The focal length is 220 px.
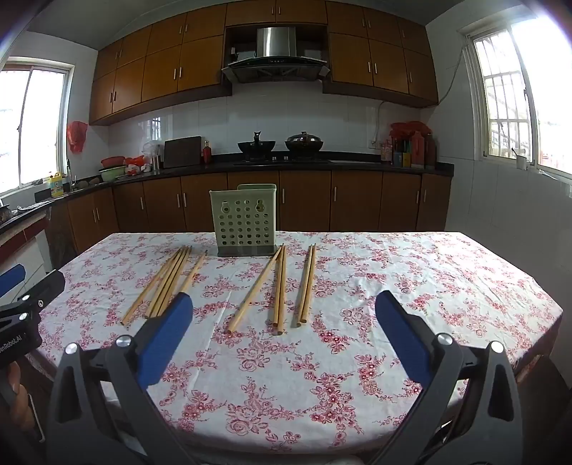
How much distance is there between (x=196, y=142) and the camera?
1.90 m

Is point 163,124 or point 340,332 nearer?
point 340,332

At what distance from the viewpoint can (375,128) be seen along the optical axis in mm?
1917

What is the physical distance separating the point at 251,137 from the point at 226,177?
67.7cm

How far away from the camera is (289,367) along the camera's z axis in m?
0.21

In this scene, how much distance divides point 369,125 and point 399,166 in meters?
0.53

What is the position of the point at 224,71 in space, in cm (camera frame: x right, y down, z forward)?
(-50.1, -133.3, 140.2)

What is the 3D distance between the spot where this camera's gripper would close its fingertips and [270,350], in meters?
0.14

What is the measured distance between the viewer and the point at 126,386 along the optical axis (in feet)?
0.13

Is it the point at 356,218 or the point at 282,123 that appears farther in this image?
the point at 282,123

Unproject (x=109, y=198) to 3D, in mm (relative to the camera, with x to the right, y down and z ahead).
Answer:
(-1570, -311, 1489)

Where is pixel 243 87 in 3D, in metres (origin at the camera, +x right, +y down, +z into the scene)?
(-0.405, -1.425, 1.774)

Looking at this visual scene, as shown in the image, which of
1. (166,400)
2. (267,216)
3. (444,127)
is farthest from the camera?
(444,127)

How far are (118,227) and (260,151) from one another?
1485mm

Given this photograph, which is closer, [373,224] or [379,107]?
[373,224]

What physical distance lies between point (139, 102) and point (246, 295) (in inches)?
84.35

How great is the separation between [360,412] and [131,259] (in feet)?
1.75

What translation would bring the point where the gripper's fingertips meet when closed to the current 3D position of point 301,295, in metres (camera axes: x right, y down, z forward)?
(0.024, 0.060, 0.205)

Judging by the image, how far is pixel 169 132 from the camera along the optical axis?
189.6 centimetres

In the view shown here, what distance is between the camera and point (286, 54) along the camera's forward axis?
1.41m

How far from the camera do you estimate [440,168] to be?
5.383 feet

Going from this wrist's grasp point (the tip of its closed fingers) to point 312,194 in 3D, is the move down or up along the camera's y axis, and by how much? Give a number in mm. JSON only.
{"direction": "up", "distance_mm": 318}

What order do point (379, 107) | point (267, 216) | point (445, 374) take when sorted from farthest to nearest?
1. point (379, 107)
2. point (267, 216)
3. point (445, 374)

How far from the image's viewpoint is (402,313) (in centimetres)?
8.5

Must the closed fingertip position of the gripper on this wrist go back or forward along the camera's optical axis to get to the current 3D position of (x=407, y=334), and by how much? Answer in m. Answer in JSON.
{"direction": "back", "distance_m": 0.055}

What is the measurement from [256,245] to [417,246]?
0.41 metres

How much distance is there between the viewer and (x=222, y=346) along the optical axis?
232 mm
